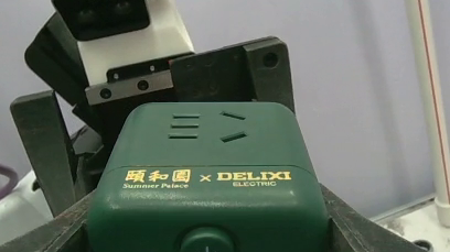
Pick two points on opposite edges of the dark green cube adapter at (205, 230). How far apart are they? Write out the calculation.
Physical size ≈ 5.3 cm
Edges: (89, 230), (327, 230)
Apparent size = 327 - 89 = 238 px
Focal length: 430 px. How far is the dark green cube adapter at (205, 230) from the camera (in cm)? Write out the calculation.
Depth = focal length × physical size / apparent size = 430 × 5.3 / 238 = 9.6 cm
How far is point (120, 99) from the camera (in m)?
0.232
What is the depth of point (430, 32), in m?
0.516
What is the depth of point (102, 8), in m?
0.208
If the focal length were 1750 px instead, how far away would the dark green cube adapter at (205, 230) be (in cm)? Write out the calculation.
Depth = focal length × physical size / apparent size = 1750 × 5.3 / 238 = 39.0 cm
